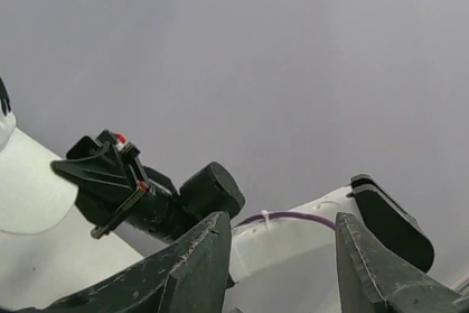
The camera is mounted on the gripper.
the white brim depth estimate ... 36.3 centimetres
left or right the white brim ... left
